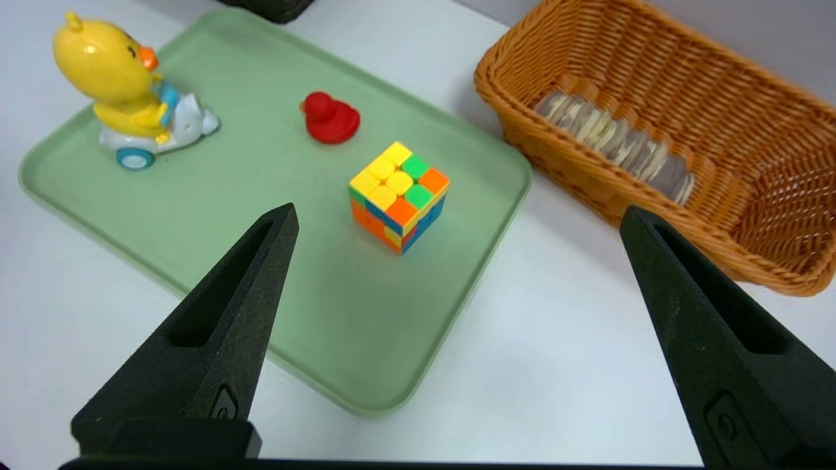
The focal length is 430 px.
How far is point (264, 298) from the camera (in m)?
0.09
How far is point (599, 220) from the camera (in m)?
0.39
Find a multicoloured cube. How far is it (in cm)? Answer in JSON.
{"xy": [399, 187], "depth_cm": 31.7}
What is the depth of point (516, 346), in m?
0.33
